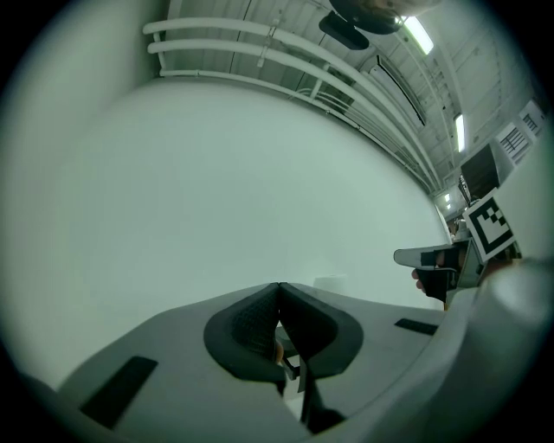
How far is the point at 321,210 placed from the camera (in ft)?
1.46

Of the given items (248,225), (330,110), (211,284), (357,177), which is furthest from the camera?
(330,110)

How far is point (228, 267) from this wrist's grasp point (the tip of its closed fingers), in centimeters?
21.0

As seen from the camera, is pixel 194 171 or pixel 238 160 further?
pixel 238 160

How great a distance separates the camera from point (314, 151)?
0.62 m

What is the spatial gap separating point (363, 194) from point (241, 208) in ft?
2.10

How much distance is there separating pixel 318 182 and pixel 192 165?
0.46 metres

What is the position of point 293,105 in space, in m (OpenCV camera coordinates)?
(0.133, -0.974, 0.897)

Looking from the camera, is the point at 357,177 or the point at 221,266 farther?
the point at 357,177

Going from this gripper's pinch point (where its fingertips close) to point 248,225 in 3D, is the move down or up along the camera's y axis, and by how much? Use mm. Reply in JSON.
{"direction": "up", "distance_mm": 40}

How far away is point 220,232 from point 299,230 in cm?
21.7

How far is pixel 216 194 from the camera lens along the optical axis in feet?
1.11

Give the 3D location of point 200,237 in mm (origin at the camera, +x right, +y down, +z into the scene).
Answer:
(-180, 41, 279)

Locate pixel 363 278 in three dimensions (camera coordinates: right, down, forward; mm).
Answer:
(306, 207, 395)

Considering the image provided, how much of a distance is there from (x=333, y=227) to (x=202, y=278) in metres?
0.42

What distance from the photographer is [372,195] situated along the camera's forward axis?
0.66 meters

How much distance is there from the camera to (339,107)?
3.542 feet

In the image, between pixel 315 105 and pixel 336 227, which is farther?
pixel 315 105

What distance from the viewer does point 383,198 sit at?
0.72 meters

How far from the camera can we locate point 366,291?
38.0cm

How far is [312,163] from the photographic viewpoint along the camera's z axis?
1.812 feet

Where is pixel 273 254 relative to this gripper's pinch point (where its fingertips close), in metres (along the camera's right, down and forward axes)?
(-0.019, 0.034, 0.214)

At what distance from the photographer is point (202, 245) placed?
274 mm

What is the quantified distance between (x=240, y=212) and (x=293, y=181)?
23.2 cm

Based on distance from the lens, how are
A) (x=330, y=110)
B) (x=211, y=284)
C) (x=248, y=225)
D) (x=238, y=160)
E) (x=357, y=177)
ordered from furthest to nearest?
1. (x=330, y=110)
2. (x=357, y=177)
3. (x=238, y=160)
4. (x=248, y=225)
5. (x=211, y=284)

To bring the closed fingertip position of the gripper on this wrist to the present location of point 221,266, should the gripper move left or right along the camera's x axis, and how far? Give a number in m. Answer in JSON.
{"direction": "left", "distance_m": 0.134}

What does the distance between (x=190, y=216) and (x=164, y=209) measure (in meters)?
0.07
